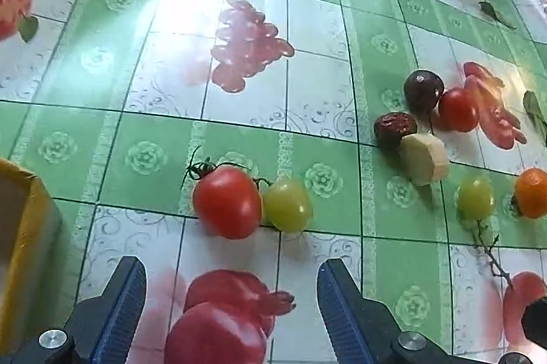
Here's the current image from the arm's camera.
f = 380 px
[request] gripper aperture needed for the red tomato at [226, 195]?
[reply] 3.0 centimeters
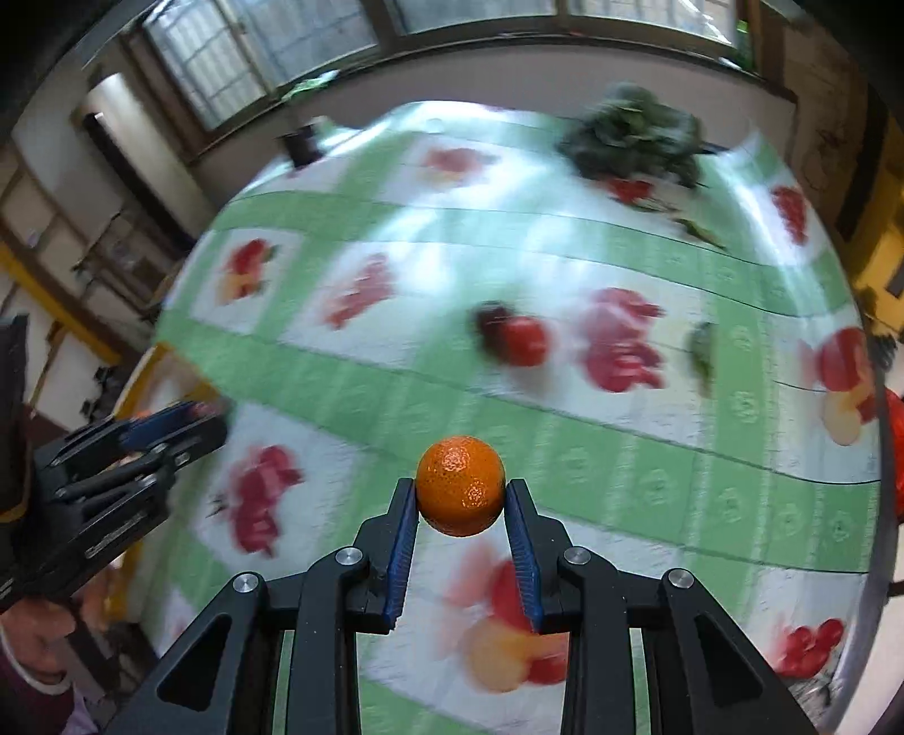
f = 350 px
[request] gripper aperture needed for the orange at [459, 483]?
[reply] 3.0 centimeters
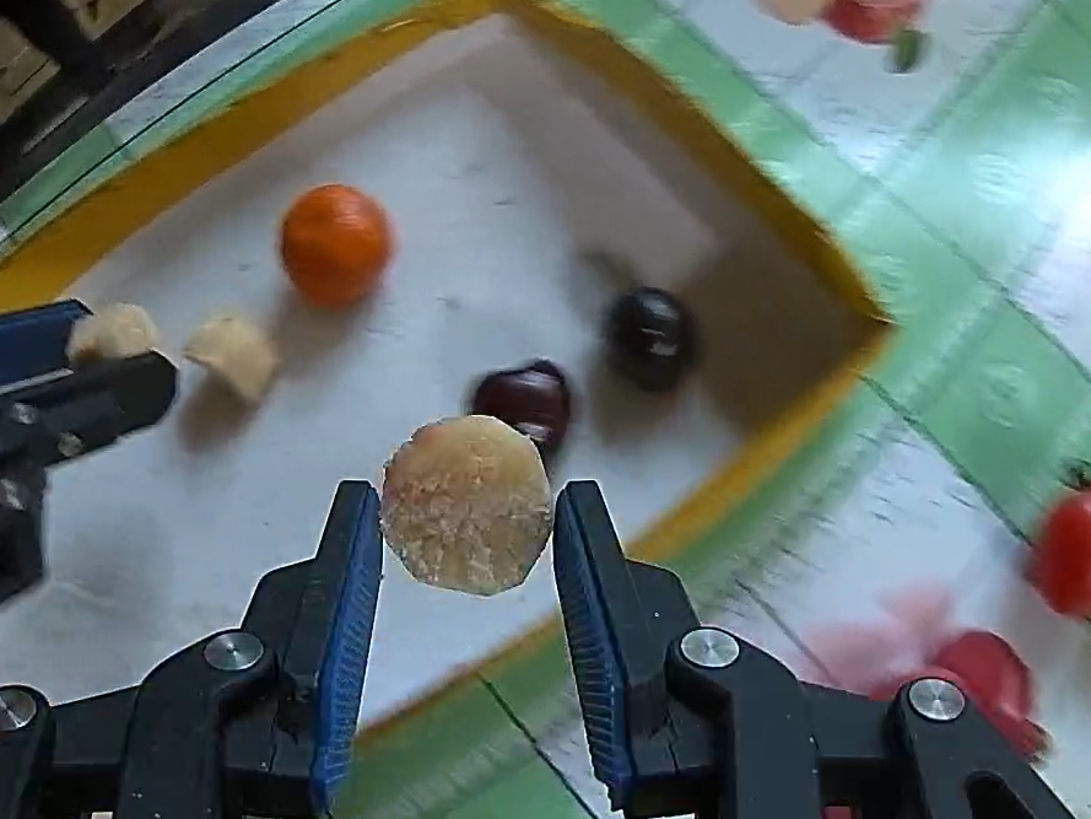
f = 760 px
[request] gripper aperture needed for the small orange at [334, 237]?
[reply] 3.4 centimeters
